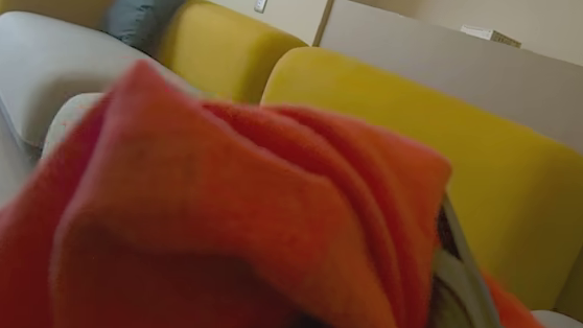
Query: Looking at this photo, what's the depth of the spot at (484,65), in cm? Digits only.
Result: 130
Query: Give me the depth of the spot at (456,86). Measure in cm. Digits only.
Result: 136
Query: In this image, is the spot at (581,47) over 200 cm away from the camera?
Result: nope
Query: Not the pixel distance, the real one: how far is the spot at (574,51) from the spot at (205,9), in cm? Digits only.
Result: 139
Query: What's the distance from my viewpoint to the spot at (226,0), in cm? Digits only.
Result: 253
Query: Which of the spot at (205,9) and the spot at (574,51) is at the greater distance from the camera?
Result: spot at (205,9)
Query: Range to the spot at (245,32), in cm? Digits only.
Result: 180
